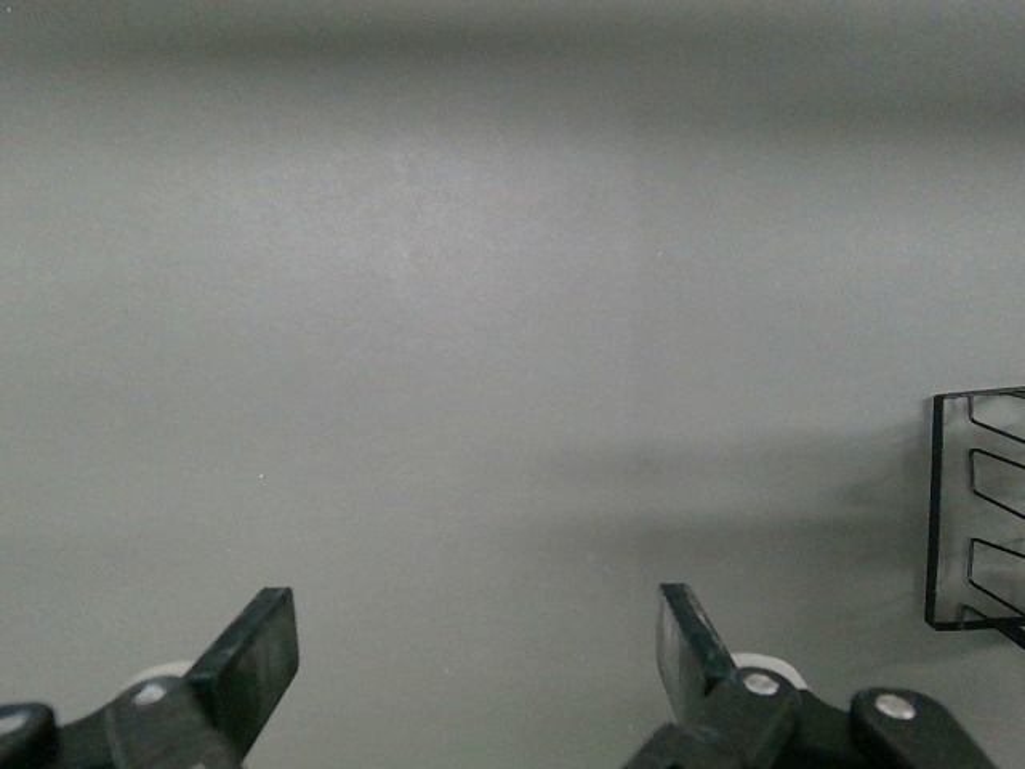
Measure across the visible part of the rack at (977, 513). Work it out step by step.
True span ≈ 22.9 cm
Opposite edges: (974, 391), (974, 628)
Span in the image = 628 - 391 = 237 px
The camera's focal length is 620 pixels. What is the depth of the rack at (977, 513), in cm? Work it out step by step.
Distance from the camera = focal length * true span / span in the image = 620 * 22.9 / 237 = 59.9 cm
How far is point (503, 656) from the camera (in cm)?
61.5
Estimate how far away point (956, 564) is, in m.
0.585
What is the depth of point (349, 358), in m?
0.578
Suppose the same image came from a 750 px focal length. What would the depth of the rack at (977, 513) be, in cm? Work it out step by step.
Distance from the camera = focal length * true span / span in the image = 750 * 22.9 / 237 = 72.5 cm
